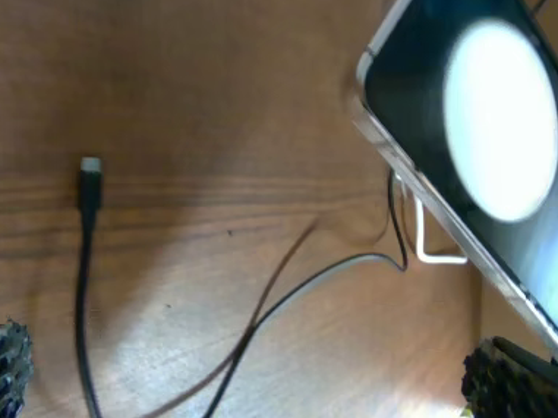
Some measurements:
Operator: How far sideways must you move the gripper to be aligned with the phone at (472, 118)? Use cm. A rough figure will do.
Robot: Laterally, the phone at (472, 118) lies away from the gripper tips by 6 cm to the right.
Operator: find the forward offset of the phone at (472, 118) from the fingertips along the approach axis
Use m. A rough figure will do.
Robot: For the fingertips to be even with the phone at (472, 118), the arm must advance 0.05 m.
